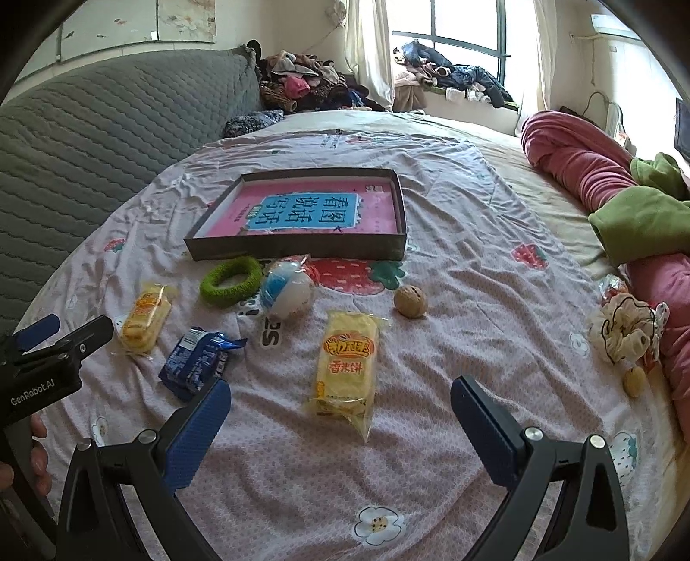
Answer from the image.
Q: Compute the norm of the vector from the point at 225,232 to the point at 352,380. I need it in millimeters. Digits only.
A: 313
Q: Depth estimate for the point at 493,459, please. I need it in millimeters. Digits only.
A: 65
Q: At what distance from the camera does the point at 135,316 appear in millimeters? Digits only.
A: 218
